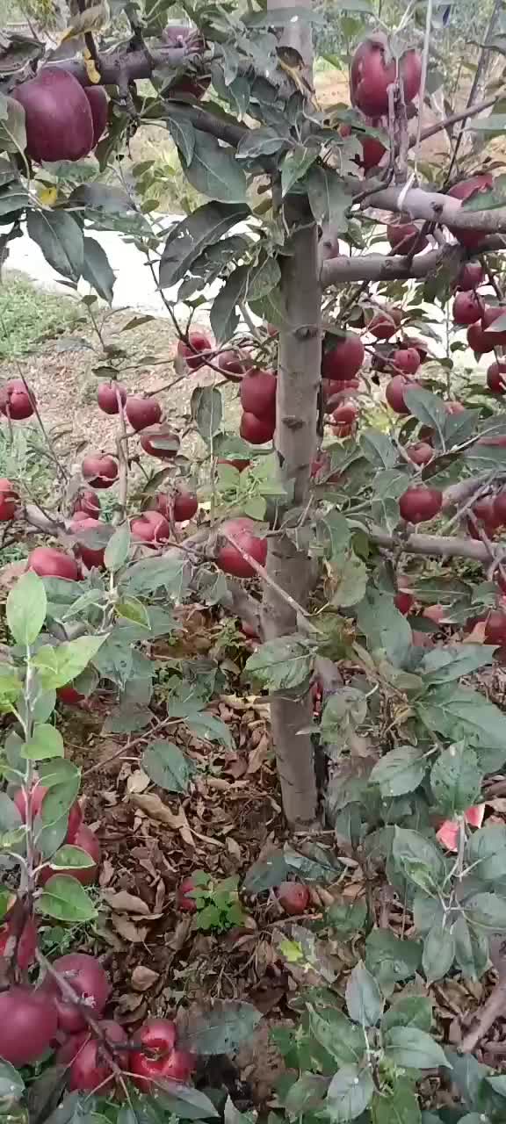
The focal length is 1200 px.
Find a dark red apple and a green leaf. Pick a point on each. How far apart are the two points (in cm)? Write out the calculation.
Dark red apple: at (55, 116), depth ~ 95.0 cm
Green leaf: at (197, 237), depth ~ 108.1 cm
Difference across the image ~ 12.2 cm
Depth difference = 108.1 - 95.0 = 13.1 cm
Total distance = sqrt(difference across the image**2 + depth difference**2) = sqrt(12.2**2 + 13.1**2) = 17.9 cm
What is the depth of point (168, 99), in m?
1.036
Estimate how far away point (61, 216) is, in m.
0.973
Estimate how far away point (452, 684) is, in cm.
104.6
